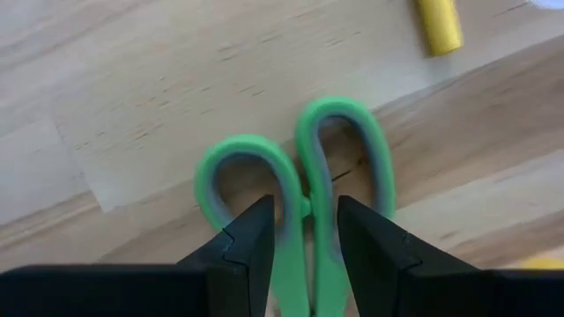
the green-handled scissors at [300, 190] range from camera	11.0 cm.
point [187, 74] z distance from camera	10.7 cm.
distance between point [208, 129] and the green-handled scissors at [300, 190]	4.3 cm.
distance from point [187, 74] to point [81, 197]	6.6 cm.
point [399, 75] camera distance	10.9 cm.
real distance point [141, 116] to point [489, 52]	13.6 cm.
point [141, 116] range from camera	10.9 cm.
